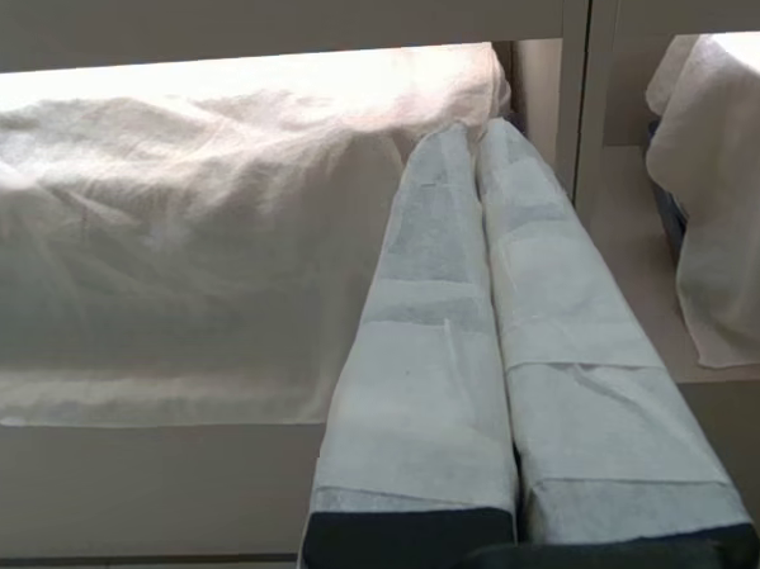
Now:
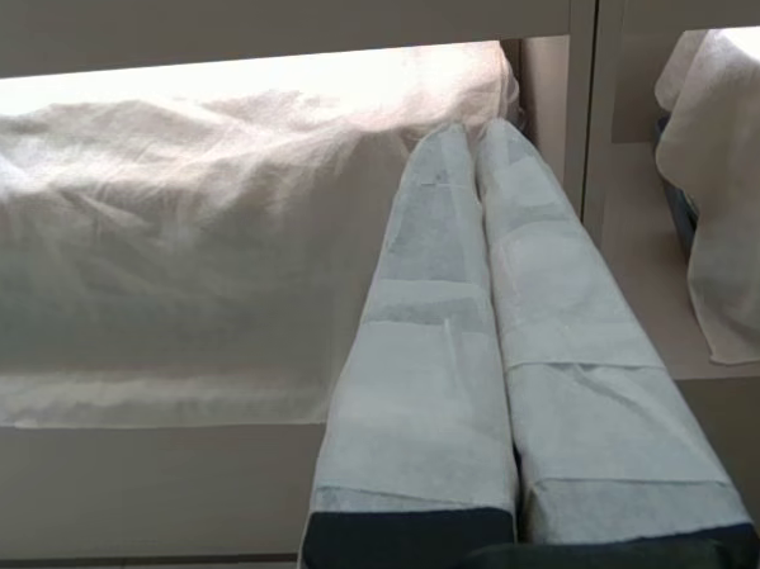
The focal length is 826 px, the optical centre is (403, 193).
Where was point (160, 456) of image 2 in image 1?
[147, 455]
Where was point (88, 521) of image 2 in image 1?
[73, 520]
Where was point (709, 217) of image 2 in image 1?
[699, 221]
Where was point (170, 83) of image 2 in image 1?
[162, 80]
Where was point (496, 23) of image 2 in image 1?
[489, 25]
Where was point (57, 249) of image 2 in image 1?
[46, 246]
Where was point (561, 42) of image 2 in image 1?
[553, 45]
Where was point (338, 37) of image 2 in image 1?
[331, 37]
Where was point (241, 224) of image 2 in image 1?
[231, 223]
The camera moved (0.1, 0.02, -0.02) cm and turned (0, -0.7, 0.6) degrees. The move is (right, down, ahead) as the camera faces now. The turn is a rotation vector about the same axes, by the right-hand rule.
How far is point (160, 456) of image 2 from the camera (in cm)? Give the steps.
Match in image 1: (147, 455)
Lens distortion: small
With the camera's turn undone = (147, 455) rotated by (0, 0.7, -0.6) degrees = (161, 457)
Parallax in x = 161 - 160 = 1 px, too small to triangulate
Estimated depth: about 86.7 cm
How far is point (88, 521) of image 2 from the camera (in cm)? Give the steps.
Match in image 1: (73, 520)
Lens distortion: small
With the camera's turn undone = (73, 520) rotated by (0, 0.7, -0.6) degrees = (88, 522)
Parallax in y = 522 - 521 = 1 px, too small to triangulate
Estimated depth: about 98.9 cm
